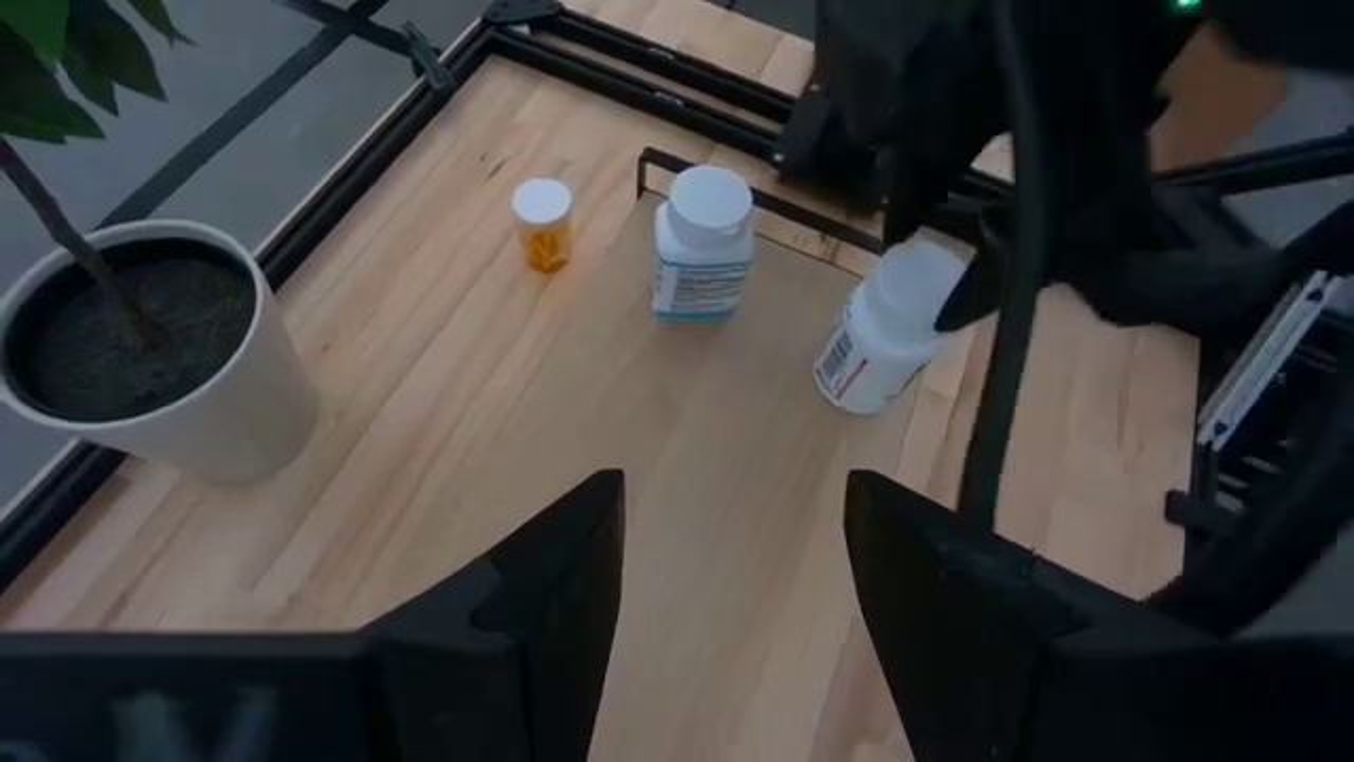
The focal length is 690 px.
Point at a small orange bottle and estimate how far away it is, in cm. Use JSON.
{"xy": [542, 200], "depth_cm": 52.2}
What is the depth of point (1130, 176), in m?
0.197
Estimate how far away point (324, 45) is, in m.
1.879
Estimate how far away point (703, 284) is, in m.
0.355
